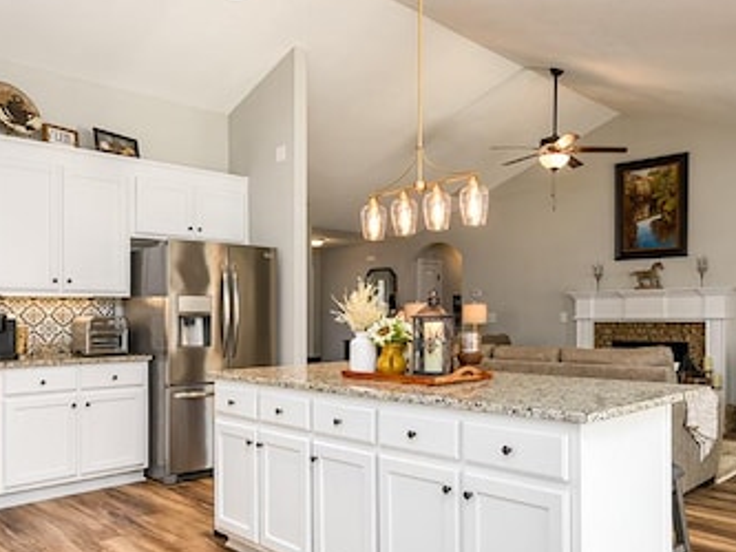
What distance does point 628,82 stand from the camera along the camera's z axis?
5520mm

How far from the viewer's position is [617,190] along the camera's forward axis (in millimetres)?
8094

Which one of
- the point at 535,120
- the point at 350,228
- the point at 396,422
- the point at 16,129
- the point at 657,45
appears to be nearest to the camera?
the point at 396,422

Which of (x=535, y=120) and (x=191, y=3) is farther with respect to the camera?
(x=535, y=120)

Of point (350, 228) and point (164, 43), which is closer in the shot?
point (164, 43)

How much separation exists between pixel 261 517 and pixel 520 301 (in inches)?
248

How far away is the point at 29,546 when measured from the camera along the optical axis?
376 centimetres

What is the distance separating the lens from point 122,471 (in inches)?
199

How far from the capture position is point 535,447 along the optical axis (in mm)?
2101

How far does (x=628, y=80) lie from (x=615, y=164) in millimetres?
2860

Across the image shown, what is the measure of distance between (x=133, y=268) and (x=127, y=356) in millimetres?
684

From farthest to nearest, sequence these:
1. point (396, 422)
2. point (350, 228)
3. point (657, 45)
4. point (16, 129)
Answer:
point (350, 228), point (16, 129), point (657, 45), point (396, 422)

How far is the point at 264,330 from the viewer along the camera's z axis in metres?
5.51

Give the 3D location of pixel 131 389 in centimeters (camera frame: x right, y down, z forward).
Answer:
(-165, 81, 511)

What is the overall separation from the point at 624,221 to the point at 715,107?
243 cm

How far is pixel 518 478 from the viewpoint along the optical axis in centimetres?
215

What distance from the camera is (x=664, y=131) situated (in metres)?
7.80

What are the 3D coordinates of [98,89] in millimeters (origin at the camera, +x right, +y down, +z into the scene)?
(-1949, -1344, 5500)

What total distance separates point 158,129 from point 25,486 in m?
2.80

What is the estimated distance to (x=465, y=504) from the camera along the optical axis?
2294 millimetres

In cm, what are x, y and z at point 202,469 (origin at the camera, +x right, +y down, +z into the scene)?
(-119, 141, 519)

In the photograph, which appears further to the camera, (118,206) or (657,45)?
(118,206)

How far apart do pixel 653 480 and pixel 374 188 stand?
624cm
